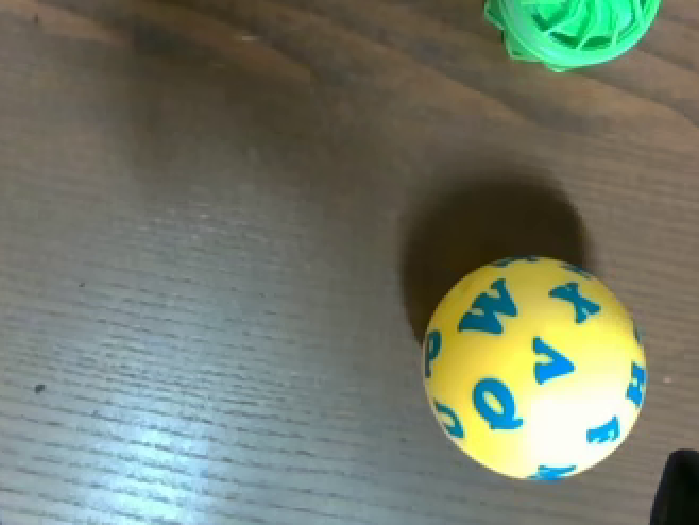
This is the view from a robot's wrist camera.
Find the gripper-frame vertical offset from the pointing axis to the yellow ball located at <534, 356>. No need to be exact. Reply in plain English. For the arm to point straight at the yellow ball located at <534, 356>, its up/down shift in the tool frame is 3 centimeters down.
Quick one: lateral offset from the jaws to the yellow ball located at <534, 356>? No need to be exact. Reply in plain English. The side offset from the fingertips to the yellow ball located at <534, 356> works out to 6 centimeters to the right.
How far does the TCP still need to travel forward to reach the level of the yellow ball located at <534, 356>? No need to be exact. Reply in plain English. The forward distance from the fingertips along the approach axis to the yellow ball located at <534, 356> is 8 centimeters.
